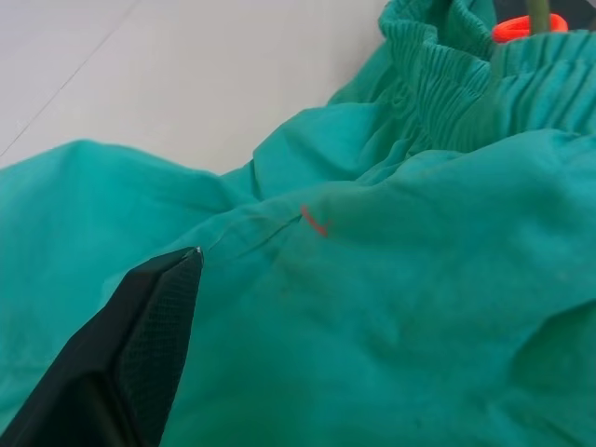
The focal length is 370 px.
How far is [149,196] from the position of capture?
157 millimetres

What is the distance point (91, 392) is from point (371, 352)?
6.4cm

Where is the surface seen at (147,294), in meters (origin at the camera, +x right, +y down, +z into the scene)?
(-0.029, 0.013, 0.071)

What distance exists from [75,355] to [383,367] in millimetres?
69

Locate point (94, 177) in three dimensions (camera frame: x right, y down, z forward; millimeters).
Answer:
(-83, -20, 150)

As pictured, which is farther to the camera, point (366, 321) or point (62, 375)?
point (366, 321)

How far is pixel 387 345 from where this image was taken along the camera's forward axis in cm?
9.4

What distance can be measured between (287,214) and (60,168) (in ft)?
0.313

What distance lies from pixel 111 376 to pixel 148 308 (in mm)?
14

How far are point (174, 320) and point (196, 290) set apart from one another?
0.018m

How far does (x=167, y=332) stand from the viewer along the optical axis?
0.078 metres

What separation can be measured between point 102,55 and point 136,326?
1.056 feet

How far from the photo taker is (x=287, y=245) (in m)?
0.115

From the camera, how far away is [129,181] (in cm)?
15.6

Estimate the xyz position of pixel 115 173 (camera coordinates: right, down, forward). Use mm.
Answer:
(-76, -22, 153)

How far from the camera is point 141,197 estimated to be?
156 millimetres

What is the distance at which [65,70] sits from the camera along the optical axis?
0.292m

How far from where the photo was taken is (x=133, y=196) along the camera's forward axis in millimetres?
156

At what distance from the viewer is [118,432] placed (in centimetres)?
6.2
